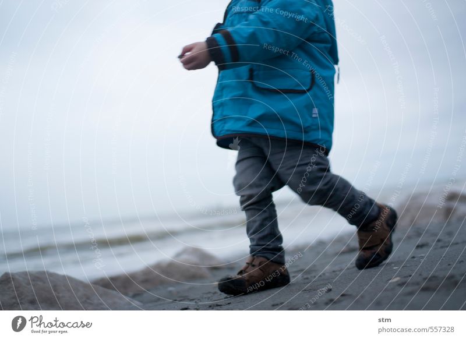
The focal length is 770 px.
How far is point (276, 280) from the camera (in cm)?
177.3
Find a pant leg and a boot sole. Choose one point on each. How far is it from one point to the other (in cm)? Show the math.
Pant leg: at (258, 201), depth ≈ 177.3 cm
Boot sole: at (244, 289), depth ≈ 174.0 cm
Gap in the image plane ≈ 20.2 cm
Depth gap = 177.3 - 174.0 = 3.3 cm
Total distance = √(gap in the image plane² + depth gap²) = √(20.2² + 3.3²) = 20.5 cm
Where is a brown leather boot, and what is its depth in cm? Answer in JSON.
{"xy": [255, 277], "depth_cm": 174.0}
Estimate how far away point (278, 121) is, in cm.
171.4
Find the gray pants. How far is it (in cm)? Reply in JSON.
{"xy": [300, 177], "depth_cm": 172.5}
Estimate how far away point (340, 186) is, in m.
1.744
